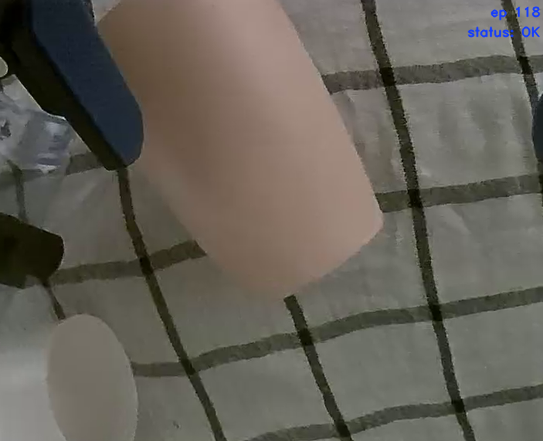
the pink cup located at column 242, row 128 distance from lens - 14.1 cm
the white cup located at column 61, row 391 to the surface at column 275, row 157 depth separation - 3.1 cm
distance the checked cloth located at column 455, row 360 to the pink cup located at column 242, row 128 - 15.3 cm
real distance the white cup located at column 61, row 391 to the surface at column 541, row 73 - 24.9 cm
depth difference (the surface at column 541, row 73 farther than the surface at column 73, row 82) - 10.1 cm
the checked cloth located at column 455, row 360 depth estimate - 21.1 cm
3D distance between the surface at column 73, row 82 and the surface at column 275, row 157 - 7.2 cm
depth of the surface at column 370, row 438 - 22.3 cm
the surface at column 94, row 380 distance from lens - 19.8 cm
